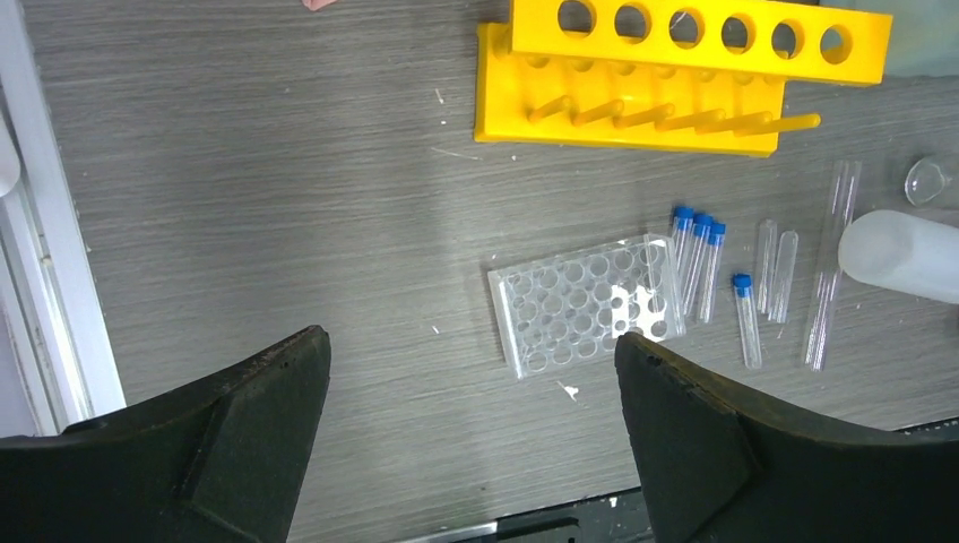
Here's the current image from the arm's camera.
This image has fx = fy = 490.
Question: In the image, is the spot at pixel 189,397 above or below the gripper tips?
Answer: Below

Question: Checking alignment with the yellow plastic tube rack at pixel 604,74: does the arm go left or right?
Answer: right

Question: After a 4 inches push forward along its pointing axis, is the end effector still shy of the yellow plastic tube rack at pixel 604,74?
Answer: Yes

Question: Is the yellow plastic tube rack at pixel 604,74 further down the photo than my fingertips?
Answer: No

